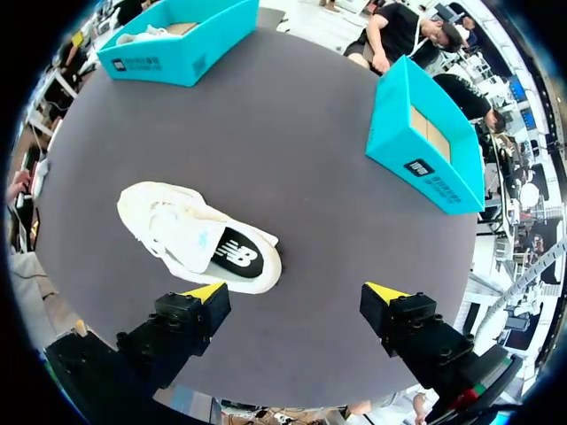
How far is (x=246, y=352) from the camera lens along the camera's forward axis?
11.03 inches

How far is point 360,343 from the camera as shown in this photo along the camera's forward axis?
33.9 centimetres

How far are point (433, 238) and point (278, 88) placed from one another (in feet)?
1.790

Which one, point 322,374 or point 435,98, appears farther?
point 435,98

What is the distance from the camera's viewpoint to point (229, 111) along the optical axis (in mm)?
303

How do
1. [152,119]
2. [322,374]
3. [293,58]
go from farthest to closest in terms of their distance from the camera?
1. [293,58]
2. [322,374]
3. [152,119]

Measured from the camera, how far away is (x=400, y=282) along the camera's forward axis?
0.375m

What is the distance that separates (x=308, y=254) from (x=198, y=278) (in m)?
0.189

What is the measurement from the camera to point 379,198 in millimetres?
370

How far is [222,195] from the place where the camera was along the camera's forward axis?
0.962ft

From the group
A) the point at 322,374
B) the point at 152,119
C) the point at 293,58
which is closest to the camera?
the point at 152,119

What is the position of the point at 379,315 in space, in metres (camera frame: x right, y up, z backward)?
(0.045, -0.053, -0.083)

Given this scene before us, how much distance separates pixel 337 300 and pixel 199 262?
262 millimetres

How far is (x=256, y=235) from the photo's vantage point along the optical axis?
228 millimetres

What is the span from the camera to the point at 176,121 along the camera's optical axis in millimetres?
275

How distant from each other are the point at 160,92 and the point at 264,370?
0.643 metres

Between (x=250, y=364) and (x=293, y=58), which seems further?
(x=293, y=58)

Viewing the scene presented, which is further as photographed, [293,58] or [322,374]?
[293,58]

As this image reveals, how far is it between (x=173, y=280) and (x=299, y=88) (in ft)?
1.520

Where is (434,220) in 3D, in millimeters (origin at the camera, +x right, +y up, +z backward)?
(388, -8, -420)

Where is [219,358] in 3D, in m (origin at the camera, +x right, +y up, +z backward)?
(-0.151, -0.274, -0.265)

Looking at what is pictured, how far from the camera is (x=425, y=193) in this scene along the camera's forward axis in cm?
39.8

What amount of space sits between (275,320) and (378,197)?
1.049 ft
